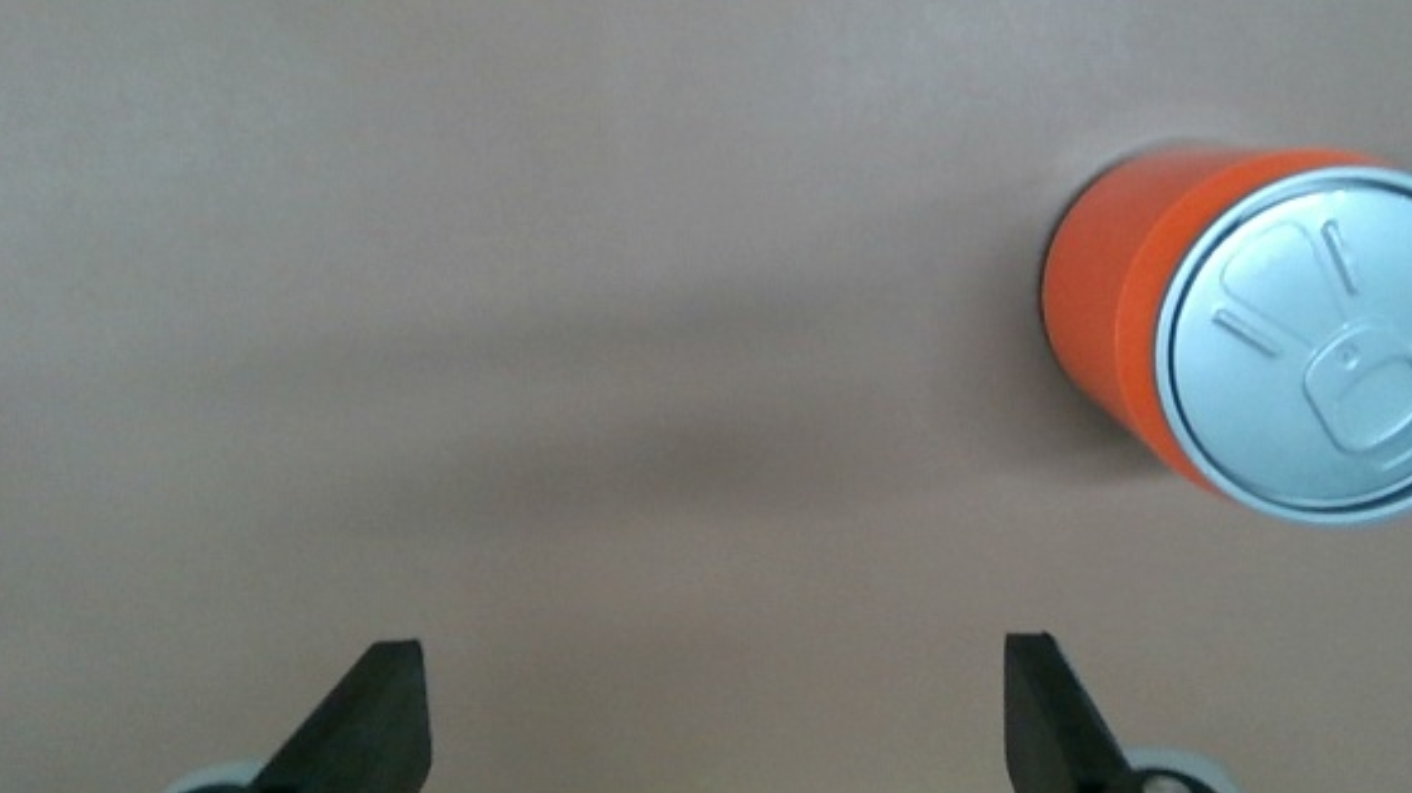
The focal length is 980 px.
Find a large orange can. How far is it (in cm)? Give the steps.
Position in the image: (1301, 320)
Endpoints: (1217, 489), (1352, 152)
Span in pixels = √((1352 − 1217)² + (489 − 152)²) = 363 px
Physical span ≈ 16.3 cm
Depth = focal length × physical span ÷ span in pixels = 980 × 16.3 ÷ 363 = 44.0 cm
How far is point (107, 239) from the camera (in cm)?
66.4
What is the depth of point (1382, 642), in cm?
66.3
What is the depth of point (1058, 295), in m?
0.597
